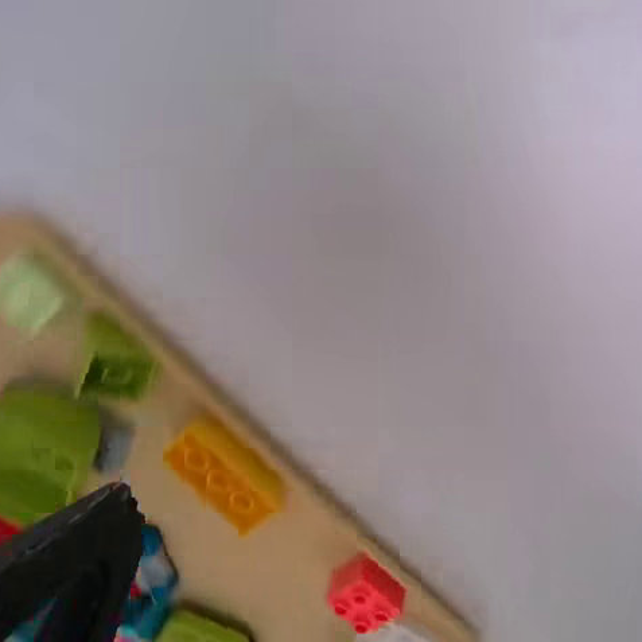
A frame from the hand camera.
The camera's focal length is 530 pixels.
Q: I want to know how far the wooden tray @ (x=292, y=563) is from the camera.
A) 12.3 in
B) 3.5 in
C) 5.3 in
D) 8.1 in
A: A) 12.3 in
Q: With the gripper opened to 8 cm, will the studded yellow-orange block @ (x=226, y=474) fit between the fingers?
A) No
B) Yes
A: B) Yes
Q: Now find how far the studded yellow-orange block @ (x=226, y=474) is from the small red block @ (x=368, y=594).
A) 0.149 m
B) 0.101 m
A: B) 0.101 m
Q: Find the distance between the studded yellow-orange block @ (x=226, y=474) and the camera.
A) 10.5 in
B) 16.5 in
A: A) 10.5 in
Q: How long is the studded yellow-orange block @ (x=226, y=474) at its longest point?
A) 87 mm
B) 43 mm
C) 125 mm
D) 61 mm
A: D) 61 mm
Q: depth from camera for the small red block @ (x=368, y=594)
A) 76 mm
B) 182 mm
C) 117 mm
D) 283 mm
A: D) 283 mm
